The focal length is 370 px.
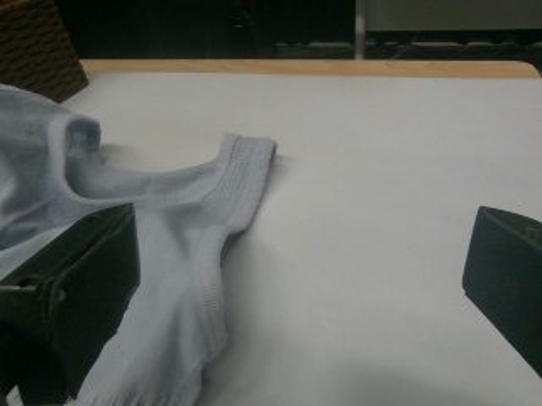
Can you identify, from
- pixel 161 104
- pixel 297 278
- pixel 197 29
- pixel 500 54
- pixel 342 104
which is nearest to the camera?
pixel 297 278

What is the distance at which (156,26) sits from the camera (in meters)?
1.413

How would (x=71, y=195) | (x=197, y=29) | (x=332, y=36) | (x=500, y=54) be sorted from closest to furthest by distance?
(x=71, y=195), (x=197, y=29), (x=500, y=54), (x=332, y=36)

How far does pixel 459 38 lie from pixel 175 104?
193.7 centimetres

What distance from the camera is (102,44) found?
1309 millimetres

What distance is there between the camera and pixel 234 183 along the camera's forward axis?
0.981 feet

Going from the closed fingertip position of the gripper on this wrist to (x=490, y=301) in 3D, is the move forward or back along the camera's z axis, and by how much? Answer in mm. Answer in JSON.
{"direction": "back", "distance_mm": 33}

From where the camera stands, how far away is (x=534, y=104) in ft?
1.074

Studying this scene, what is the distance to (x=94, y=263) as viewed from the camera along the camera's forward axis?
7.3cm

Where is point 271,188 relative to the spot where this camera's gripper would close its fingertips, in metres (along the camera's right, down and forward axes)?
(-0.006, -0.018, 0.176)

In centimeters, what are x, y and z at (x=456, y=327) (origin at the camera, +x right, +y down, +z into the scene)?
(9.3, 6.3, 18.6)

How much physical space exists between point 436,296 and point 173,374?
14.3cm

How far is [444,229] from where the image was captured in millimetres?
235

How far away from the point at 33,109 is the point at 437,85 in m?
0.374

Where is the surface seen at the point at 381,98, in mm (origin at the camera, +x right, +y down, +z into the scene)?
(111, -105, 371)

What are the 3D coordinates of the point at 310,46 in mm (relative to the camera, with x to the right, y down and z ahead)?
(231, -916, 2152)

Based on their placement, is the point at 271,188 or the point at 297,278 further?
the point at 271,188

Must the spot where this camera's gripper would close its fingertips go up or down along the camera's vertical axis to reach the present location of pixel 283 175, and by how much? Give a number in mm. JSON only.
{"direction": "up", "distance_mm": 29}

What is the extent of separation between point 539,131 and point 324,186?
18.1 centimetres

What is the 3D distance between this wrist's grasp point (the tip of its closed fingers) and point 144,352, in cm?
11.5

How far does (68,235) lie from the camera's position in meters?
0.075

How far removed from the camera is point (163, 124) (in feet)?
1.293

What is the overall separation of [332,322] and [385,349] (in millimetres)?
29

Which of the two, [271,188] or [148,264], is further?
[271,188]

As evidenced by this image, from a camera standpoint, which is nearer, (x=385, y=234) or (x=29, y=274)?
(x=29, y=274)

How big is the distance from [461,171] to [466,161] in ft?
0.046

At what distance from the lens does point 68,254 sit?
0.226 feet
